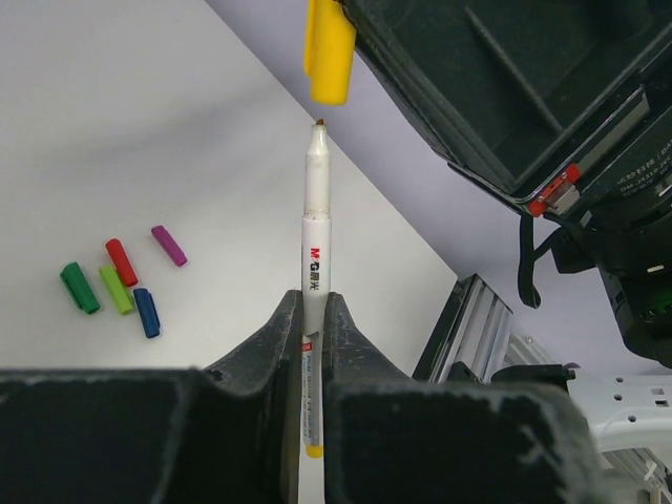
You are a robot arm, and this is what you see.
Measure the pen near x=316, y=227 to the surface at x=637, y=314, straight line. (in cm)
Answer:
The actual distance between the pen near x=316, y=227 and the surface at x=637, y=314 is close to 18.7 cm.
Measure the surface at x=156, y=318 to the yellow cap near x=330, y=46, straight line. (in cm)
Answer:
The actual distance between the surface at x=156, y=318 and the yellow cap near x=330, y=46 is close to 29.3 cm.
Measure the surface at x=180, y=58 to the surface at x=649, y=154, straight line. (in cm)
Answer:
The actual distance between the surface at x=180, y=58 and the surface at x=649, y=154 is close to 53.5 cm.
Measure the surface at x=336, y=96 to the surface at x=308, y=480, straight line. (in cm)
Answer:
The actual distance between the surface at x=336, y=96 and the surface at x=308, y=480 is close to 33.6 cm.
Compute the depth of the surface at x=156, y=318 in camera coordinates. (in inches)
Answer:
Relative to the camera, the surface at x=156, y=318 sits at a depth of 13.3 in.
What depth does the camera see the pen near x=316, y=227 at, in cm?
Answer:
The distance from the camera to the pen near x=316, y=227 is 13.2 cm.
